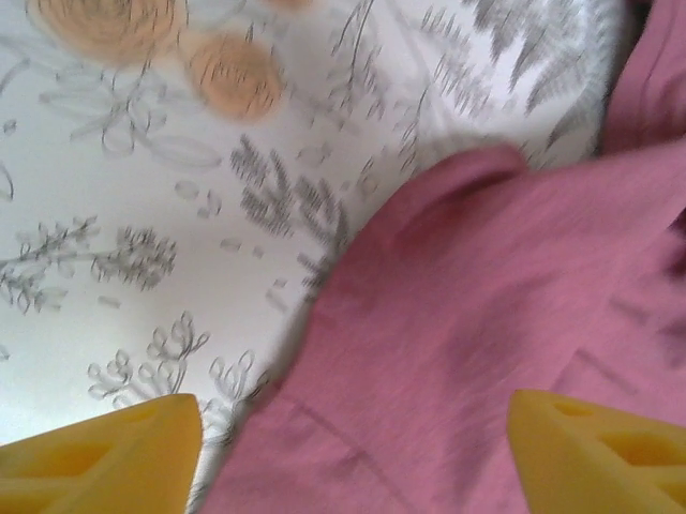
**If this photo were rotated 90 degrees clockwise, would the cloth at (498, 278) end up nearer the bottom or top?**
bottom

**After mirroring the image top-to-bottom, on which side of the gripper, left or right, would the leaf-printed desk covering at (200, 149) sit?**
left

